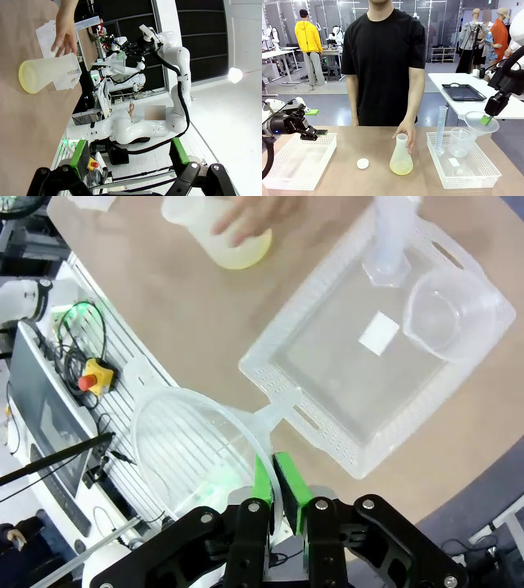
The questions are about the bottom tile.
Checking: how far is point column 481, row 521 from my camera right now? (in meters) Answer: 1.14 meters.
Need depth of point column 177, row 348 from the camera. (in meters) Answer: Depth: 0.49 meters.
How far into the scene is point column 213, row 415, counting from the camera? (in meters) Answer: Maybe 0.16 meters.
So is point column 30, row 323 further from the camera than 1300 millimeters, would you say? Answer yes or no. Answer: No
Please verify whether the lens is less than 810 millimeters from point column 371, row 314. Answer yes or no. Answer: Yes
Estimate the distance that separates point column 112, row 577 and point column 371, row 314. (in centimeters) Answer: Somewhere around 40 centimeters.
